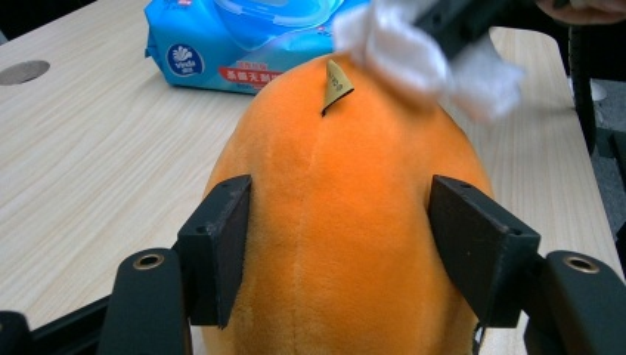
Question: What's the z-distance of pixel (513, 179) from the camera in cm? Reply in plain English.
Answer: The photo places pixel (513, 179) at a depth of 21.3 cm.

Question: Estimate depth: pixel (381, 333). Use cm. Reply in plain English.
Answer: Looking through the camera, pixel (381, 333) is about 6.9 cm away.

Question: How far off is the orange plush toy at (340, 222) from whoever took this picture in cm? Reply in plain English.
Answer: The orange plush toy at (340, 222) has a depth from the camera of 7.7 cm.

Question: which of pixel (155, 161) and pixel (380, 318) does the camera see from farther away
Reply in plain English.
Answer: Measured from the camera, the farther of pixel (155, 161) and pixel (380, 318) is pixel (155, 161).

Question: In this picture, how far from the camera is pixel (37, 315) in cm? Reply in plain English.
Answer: The camera sees pixel (37, 315) at a depth of 16.2 cm.

Question: does pixel (346, 308) sit further than 10 cm away from the lens
Answer: no

Question: Please determine how far apart the orange plush toy at (340, 222) and pixel (346, 308) are. Use cm. Reply in plain English.
Answer: As the crow flies, the orange plush toy at (340, 222) to pixel (346, 308) is 1.9 cm.

Question: what is distance of pixel (312, 101) to the camera
Use cm. Reply in plain English.
Answer: The depth of pixel (312, 101) is 8.9 cm.

